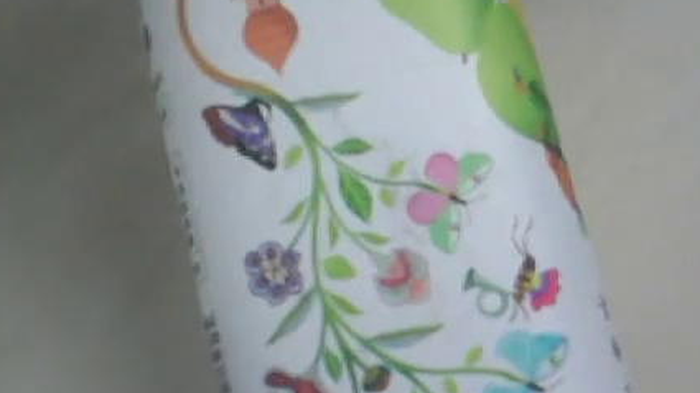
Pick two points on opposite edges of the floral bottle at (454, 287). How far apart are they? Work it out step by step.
Real span ~ 5.7 cm
Endpoints: (212, 338), (594, 258)
Apparent span = sqrt((594 - 212)**2 + (338 - 258)**2) = 390 px
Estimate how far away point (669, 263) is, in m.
0.168
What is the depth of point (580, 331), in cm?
11.4
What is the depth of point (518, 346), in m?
0.109
